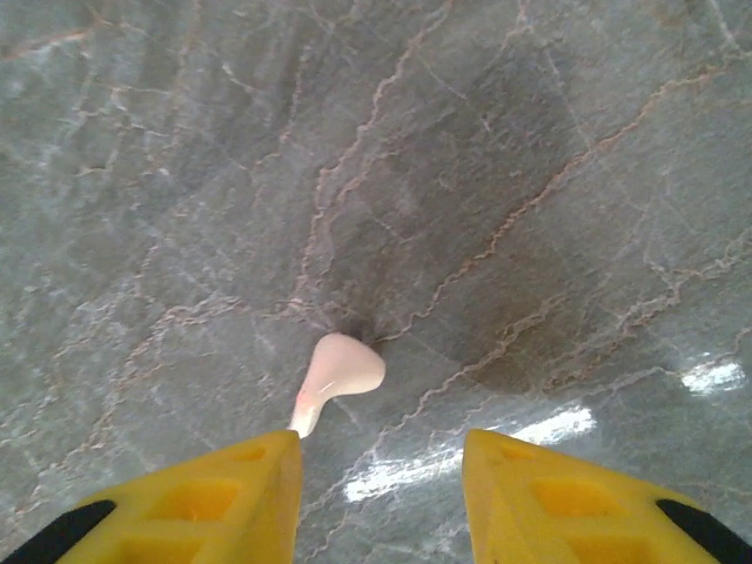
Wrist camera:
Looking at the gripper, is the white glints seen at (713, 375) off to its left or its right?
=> right
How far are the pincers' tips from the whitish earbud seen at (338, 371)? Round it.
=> 0.02 metres
